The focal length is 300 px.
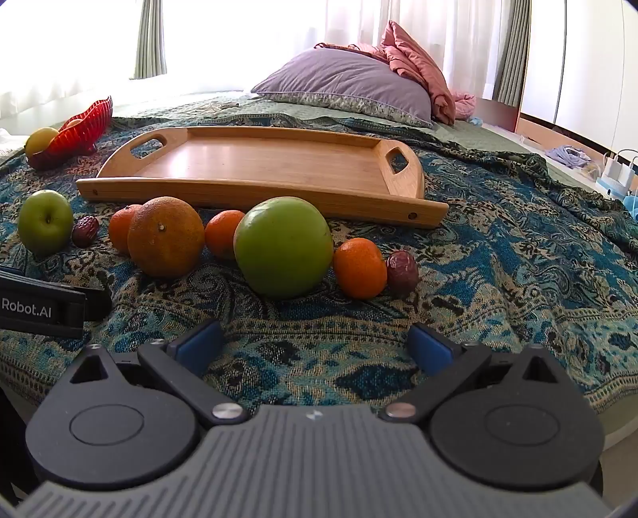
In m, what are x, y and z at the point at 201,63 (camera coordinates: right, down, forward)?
(-0.722, -1.204, 1.495)

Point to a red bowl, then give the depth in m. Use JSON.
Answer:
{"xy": [80, 130], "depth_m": 0.366}

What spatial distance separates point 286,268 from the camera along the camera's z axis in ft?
0.51

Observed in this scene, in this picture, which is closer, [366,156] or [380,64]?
[366,156]

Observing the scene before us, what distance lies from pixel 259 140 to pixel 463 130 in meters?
0.86

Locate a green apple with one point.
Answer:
(46,227)

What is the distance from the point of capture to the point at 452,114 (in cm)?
97.9

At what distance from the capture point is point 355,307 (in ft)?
0.54

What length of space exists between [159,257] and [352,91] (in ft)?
3.14

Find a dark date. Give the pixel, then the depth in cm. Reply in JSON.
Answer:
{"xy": [84, 231], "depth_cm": 18.7}

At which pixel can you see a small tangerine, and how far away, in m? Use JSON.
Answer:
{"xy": [359, 268], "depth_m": 0.162}

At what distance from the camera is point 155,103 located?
1228 mm

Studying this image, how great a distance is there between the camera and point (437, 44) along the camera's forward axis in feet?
4.44

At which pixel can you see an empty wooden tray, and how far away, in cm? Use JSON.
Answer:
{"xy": [255, 159], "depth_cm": 36.4}

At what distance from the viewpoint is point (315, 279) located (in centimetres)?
16.3

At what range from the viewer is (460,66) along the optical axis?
4.495 ft

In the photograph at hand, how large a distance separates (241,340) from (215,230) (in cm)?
7.8

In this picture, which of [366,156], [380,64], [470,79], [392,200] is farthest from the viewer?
[470,79]

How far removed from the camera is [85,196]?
256 millimetres

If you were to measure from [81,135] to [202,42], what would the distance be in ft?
5.04

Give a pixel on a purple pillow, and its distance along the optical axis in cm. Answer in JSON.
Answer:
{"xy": [347, 85], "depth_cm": 91.4}

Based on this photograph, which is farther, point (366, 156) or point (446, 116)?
point (446, 116)

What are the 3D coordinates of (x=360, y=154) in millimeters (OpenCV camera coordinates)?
(65, -146, 414)
